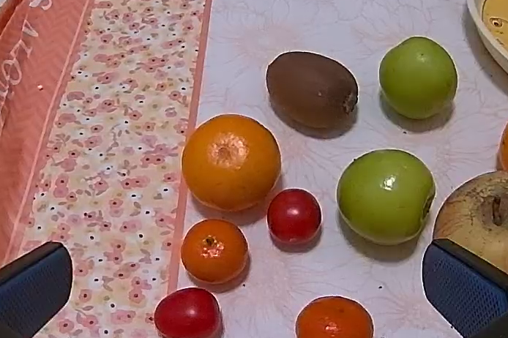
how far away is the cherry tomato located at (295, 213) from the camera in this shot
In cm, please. ~30.3cm
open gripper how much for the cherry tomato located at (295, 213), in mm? ~31mm
